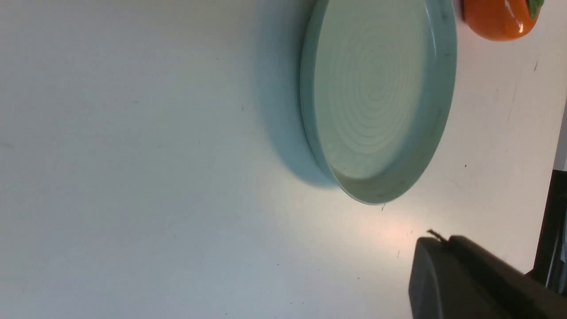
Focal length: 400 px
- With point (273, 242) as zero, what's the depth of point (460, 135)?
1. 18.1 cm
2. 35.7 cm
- 1
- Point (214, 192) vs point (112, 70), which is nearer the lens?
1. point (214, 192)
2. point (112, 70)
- 2
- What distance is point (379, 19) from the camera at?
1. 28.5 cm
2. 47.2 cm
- 1
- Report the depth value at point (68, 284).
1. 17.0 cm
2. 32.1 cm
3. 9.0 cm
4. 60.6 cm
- 1
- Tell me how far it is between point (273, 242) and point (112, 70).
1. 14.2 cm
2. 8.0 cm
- 1
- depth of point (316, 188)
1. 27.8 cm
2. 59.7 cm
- 1
